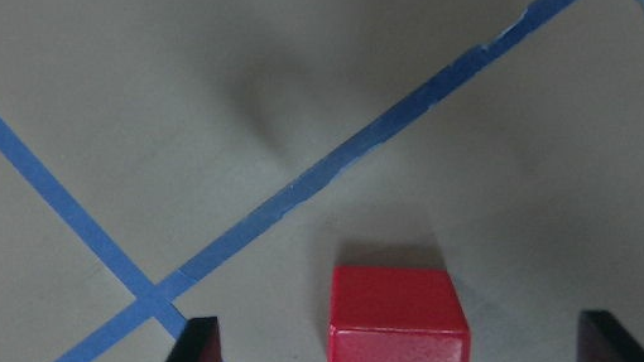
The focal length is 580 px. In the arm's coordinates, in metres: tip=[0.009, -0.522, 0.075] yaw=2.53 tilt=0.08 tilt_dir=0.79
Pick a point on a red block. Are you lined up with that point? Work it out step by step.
Red block: pixel (397, 334)
Going straight down, the gripper lands at: (382, 221)
Offset right in the image: about 0.003 m
Offset up in the image: about -0.021 m
Image right, in the arm's axes = (cos(yaw), sin(yaw)) = (cos(2.53), sin(2.53)) = (-0.819, 0.574)
Image up, in the arm's axes = (-sin(yaw), cos(yaw)) = (-0.574, -0.819)
Move = offset right * image right + offset up * image up = 0.003 * (-0.819, 0.574) + (-0.021) * (-0.574, -0.819) = (0.010, 0.019) m
Goal = tip + move = (0.009, -0.522) + (0.010, 0.019) = (0.019, -0.503) m
Distance to move = sqrt(0.010^2 + 0.019^2) = 0.021 m
Lined up (within 0.02 m)? 0.021 >= 0.02, so no
